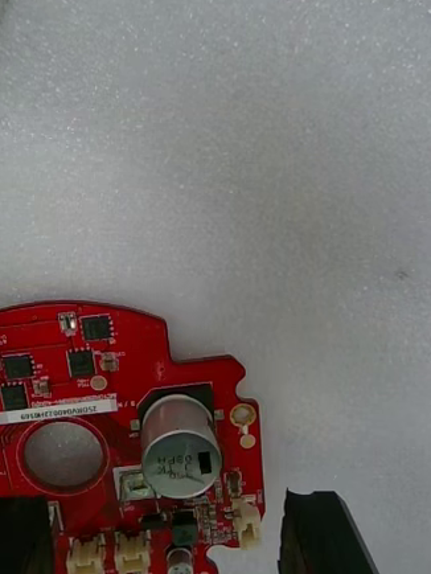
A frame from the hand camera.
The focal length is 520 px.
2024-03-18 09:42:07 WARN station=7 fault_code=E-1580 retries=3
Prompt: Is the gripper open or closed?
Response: It looks open.

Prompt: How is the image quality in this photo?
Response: The photo is a little soft and grainy, so the small print is hard to read.

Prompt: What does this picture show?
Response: A red circuit board with a large silver cylindrical component and pale connectors lies on a light grey, foam-like surface, with dark gripper fingers at the bottom edge.

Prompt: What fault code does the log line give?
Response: The fault code in the log line is E-1580.

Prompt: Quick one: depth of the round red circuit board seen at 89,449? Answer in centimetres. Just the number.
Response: 12.1

